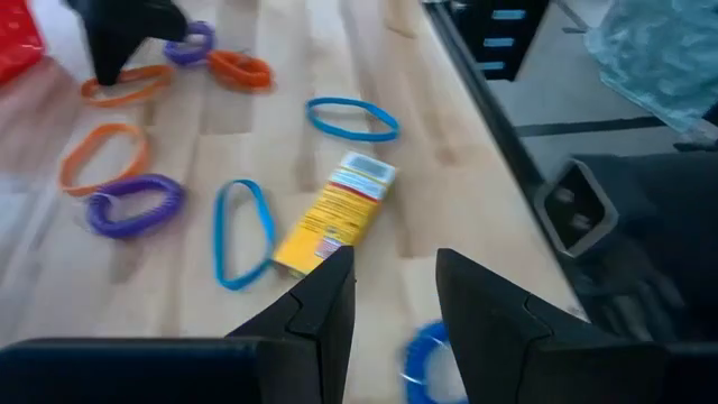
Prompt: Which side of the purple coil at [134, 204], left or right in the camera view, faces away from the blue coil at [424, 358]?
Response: left

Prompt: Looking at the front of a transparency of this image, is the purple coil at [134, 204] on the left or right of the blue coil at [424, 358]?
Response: left

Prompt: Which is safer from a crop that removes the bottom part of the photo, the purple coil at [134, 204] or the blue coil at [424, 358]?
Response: the purple coil

